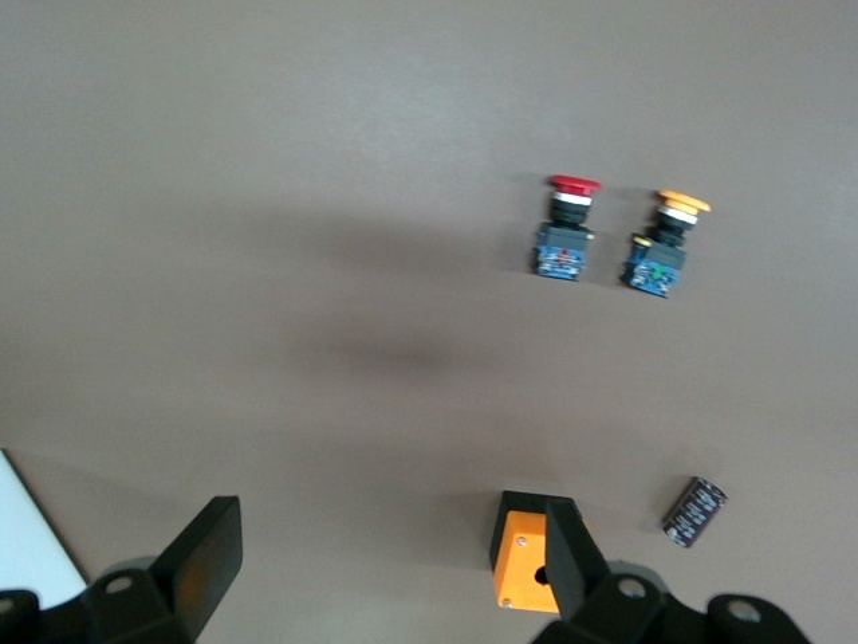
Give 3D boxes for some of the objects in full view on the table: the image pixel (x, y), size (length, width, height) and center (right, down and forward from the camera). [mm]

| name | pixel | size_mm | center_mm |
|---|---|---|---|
| black cylindrical capacitor | [700, 501] | [64, 24, 28] | [250, 179, 489] |

